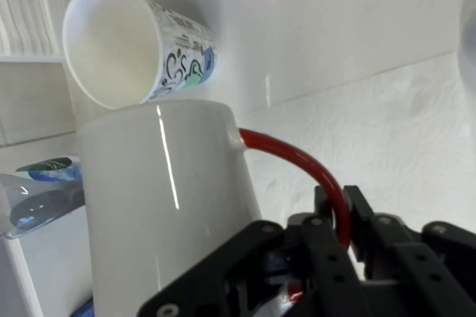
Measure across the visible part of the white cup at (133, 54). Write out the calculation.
Actual size ~ 13.0 cm
Edges: (64, 54), (218, 54)
Size in the image = 218 - 64 = 154 px
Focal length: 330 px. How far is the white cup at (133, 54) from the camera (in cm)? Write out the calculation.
Distance from the camera = focal length * actual size / size in the image = 330 * 13.0 / 154 = 27.9 cm
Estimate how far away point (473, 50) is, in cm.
26.9
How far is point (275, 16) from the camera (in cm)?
31.2
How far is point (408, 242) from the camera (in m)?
0.109
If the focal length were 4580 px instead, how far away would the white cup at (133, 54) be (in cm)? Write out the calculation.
Distance from the camera = focal length * actual size / size in the image = 4580 * 13.0 / 154 = 386.6 cm
